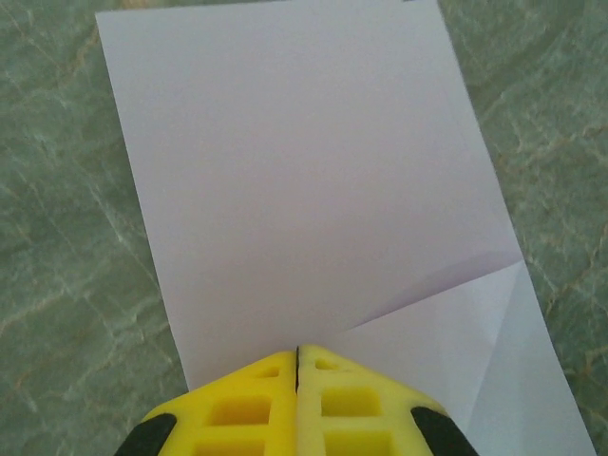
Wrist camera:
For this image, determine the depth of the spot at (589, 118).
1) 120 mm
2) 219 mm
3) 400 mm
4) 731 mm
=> 1
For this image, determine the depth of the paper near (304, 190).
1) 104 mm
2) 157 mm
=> 1
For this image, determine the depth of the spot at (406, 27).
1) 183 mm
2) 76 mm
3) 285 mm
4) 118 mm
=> 4
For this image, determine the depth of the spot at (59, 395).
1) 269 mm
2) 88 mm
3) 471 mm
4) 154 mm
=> 2
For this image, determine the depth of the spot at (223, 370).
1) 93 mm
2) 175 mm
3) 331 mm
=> 1
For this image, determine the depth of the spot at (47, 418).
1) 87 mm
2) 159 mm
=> 1
